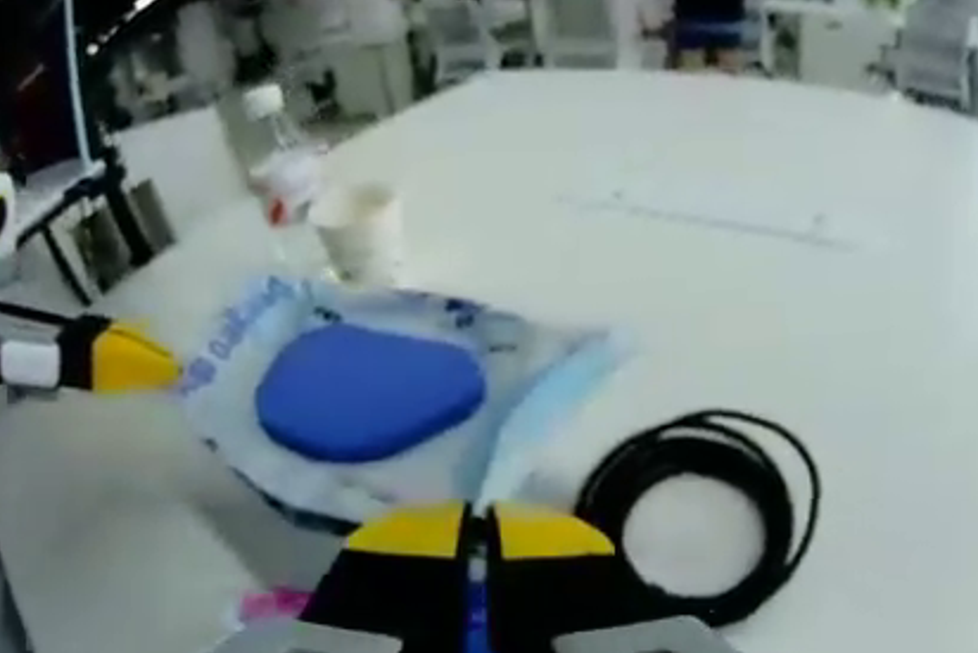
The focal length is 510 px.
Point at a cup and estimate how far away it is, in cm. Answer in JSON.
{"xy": [357, 241], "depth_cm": 34.3}
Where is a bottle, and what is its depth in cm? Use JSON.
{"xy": [288, 162], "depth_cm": 37.7}
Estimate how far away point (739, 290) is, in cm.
32.3
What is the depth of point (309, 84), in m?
4.403
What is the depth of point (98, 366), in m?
0.192
